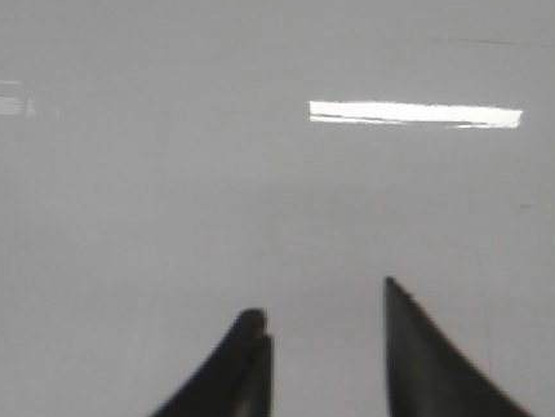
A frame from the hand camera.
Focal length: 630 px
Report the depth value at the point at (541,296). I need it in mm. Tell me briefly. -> 383 mm or so.
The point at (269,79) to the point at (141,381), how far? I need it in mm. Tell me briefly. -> 211 mm
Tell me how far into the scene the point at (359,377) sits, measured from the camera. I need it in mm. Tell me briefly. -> Looks like 404 mm.
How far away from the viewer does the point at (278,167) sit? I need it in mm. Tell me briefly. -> Looks like 399 mm.
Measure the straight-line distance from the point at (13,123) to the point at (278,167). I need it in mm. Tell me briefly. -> About 171 mm apart.
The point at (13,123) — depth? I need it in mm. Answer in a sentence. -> That's 418 mm.
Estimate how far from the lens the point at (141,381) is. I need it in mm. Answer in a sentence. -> That's 425 mm.
